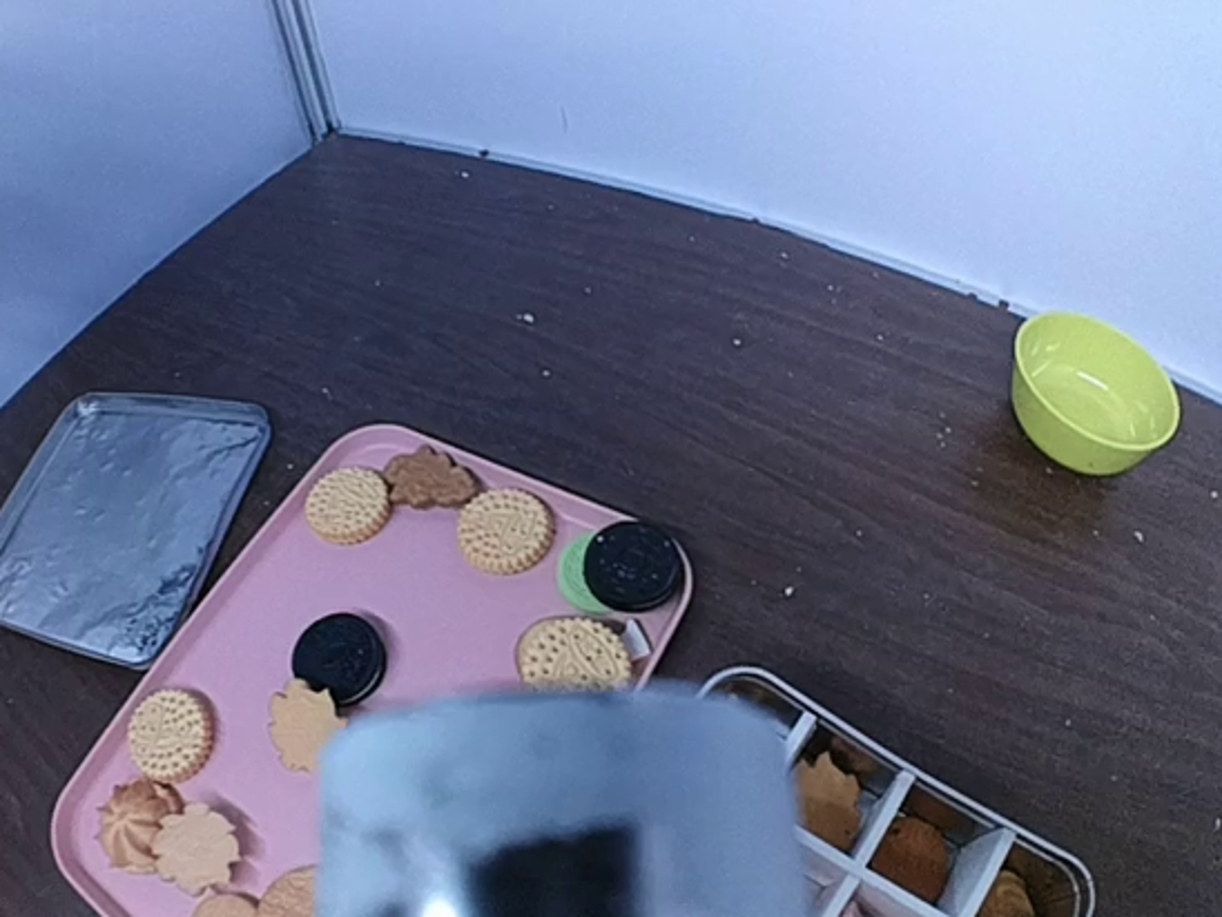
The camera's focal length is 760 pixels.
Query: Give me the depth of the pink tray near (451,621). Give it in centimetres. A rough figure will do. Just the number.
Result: 36
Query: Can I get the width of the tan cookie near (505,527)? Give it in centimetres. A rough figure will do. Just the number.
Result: 5
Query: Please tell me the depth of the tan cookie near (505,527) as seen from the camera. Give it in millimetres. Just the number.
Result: 379
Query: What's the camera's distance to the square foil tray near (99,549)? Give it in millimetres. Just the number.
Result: 400
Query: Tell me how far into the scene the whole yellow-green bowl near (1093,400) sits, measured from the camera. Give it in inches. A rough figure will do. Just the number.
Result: 16
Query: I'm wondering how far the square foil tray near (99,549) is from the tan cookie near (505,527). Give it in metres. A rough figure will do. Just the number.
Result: 0.26
